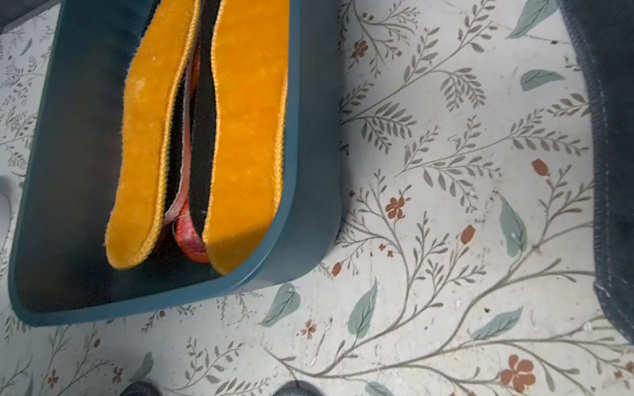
Comparing how far point [169, 180] and point [80, 346] are from the camera, the farther is point [80, 346].
Comparing how far point [589, 300] and point [195, 48] are from the camera, the farther is point [195, 48].
Along the camera's viewing axis, point [409, 144] is 10.4 in out.
The z-distance from the camera to point [608, 1] is 8.0 in.
Seen from the camera, point [464, 206] lies at a depth of 9.1 in.
